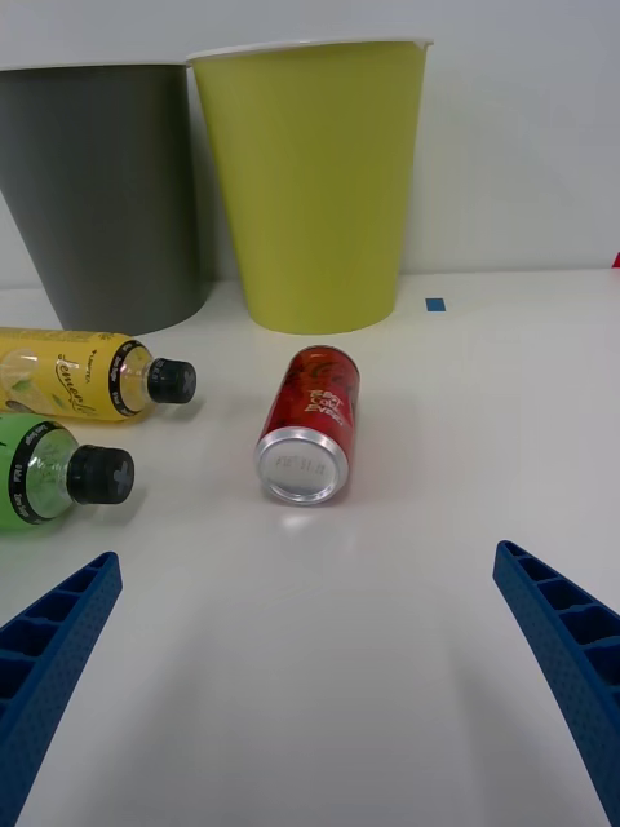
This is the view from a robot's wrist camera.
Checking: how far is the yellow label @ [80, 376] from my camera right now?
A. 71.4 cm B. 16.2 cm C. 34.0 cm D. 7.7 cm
C
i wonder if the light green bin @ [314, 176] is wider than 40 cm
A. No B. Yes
A
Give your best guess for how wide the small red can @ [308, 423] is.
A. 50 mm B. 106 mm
A
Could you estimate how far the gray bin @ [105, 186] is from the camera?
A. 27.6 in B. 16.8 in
B
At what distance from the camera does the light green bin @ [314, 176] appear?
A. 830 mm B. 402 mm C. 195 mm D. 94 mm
B
